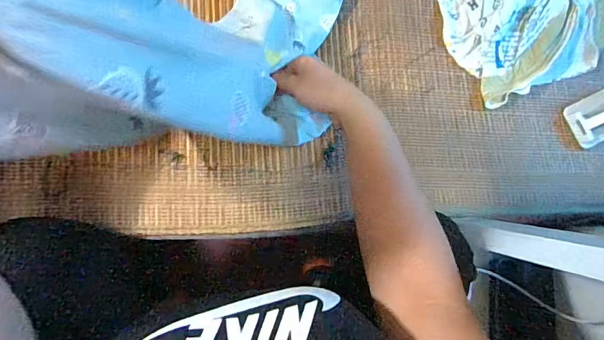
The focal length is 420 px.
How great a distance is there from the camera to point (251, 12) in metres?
0.50

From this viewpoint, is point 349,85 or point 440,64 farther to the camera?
point 440,64

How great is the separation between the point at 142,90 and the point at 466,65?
0.48 meters

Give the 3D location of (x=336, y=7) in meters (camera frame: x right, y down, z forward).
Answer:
(0.047, -0.216, 0.536)

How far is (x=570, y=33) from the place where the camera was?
577mm

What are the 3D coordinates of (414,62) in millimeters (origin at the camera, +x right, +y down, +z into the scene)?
(157, -150, 560)

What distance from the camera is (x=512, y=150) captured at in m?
0.56

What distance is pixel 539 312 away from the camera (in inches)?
23.57

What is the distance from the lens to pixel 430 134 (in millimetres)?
551

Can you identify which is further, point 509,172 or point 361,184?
point 509,172

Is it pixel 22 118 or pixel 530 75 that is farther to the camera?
pixel 530 75

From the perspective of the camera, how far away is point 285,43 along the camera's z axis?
1.490 ft

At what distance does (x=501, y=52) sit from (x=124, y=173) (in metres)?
0.52

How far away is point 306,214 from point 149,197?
186 mm

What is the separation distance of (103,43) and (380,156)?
271 mm

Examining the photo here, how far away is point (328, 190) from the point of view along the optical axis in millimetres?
529

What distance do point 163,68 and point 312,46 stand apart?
296 millimetres

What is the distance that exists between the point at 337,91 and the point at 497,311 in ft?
1.47

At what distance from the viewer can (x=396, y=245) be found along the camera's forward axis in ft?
1.28

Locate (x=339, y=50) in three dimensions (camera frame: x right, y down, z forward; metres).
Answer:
(0.052, -0.162, 0.551)

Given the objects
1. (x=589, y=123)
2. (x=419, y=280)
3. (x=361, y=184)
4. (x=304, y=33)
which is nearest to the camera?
(x=419, y=280)

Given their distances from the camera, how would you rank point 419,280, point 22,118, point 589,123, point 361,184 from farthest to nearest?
point 589,123, point 361,184, point 419,280, point 22,118

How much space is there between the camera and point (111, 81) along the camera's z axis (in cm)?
19.1
